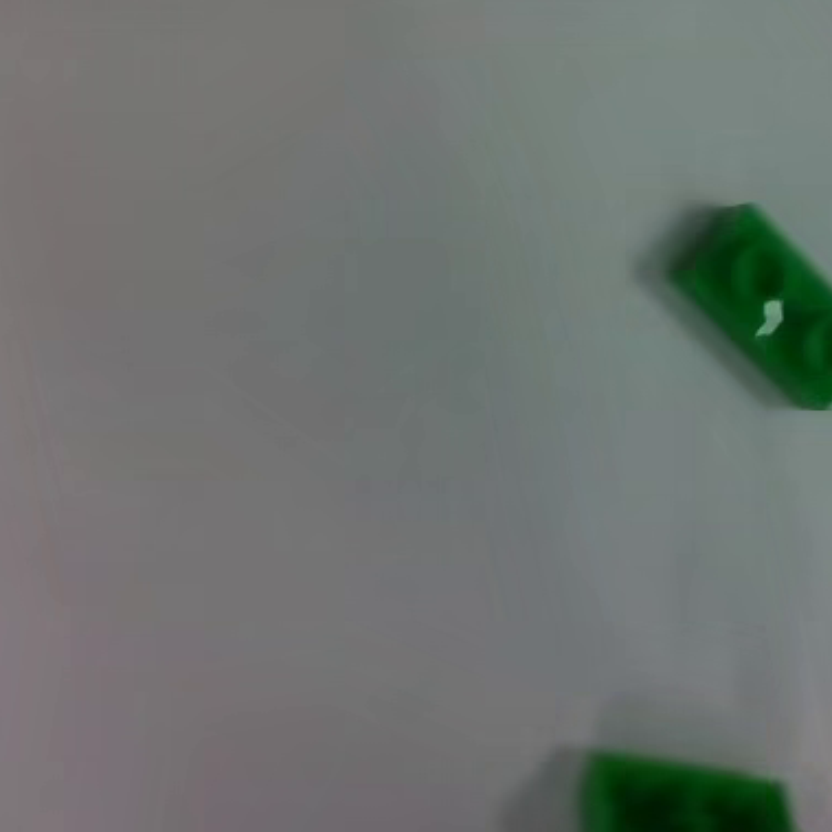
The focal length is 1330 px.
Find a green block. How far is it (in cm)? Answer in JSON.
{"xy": [749, 282], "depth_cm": 20.0}
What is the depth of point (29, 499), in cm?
17.9
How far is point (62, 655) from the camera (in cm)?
18.1
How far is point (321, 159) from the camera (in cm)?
18.9
